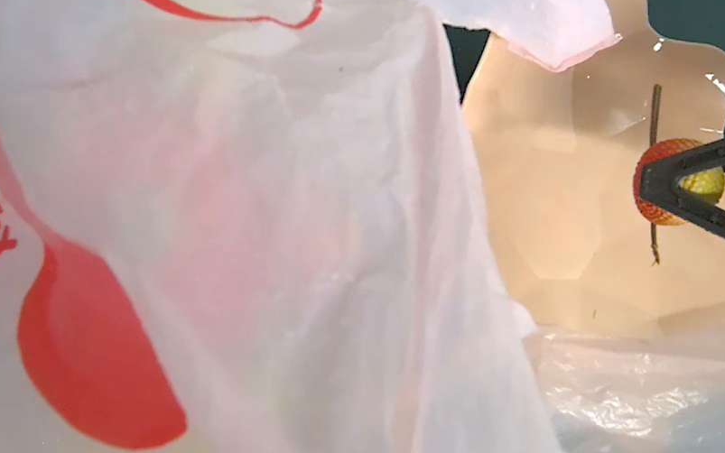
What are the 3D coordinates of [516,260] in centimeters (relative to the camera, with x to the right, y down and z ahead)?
(9.3, 2.0, 36.7)

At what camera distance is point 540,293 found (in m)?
0.37

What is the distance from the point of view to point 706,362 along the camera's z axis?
233 mm

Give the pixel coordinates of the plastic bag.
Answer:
[158,173]

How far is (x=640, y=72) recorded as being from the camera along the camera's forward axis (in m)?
0.38

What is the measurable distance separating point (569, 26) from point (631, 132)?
14.8cm

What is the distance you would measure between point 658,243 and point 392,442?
37.1cm

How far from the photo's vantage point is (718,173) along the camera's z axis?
26.6 centimetres

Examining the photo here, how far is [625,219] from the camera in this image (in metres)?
0.40

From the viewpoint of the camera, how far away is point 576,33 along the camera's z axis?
0.27 m

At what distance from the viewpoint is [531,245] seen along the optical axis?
37.4cm

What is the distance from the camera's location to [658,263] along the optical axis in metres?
0.40

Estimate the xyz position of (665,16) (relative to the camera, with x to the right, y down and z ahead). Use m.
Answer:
(0.233, -0.150, 0.473)
